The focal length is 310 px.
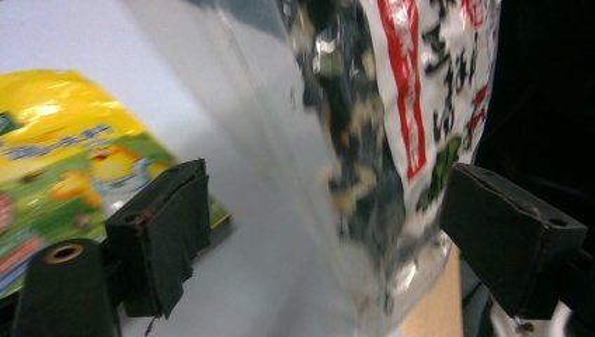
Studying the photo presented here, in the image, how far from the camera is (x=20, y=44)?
11.50 inches

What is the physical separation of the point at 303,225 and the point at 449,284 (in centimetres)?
12.5

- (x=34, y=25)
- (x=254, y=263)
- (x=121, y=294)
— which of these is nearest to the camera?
(x=121, y=294)

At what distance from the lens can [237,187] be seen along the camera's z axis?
228 mm

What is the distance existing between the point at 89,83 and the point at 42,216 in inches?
5.51

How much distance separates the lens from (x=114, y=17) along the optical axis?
386 mm

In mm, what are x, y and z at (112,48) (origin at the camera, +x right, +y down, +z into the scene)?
(-201, -131, 329)

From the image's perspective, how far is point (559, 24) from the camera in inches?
11.03

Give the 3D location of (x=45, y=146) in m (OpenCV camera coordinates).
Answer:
(-0.158, -0.014, 0.189)

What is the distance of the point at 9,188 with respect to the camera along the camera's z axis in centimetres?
15.7

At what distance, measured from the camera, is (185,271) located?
0.266 ft

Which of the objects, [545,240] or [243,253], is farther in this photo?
[243,253]

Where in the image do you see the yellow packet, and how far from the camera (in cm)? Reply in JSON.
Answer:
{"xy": [56, 160], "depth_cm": 17.7}

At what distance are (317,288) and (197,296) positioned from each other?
70 millimetres

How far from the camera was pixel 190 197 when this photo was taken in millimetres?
83

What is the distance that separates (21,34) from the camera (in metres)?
0.305

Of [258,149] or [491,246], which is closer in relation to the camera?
[491,246]

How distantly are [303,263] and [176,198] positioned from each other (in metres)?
0.136
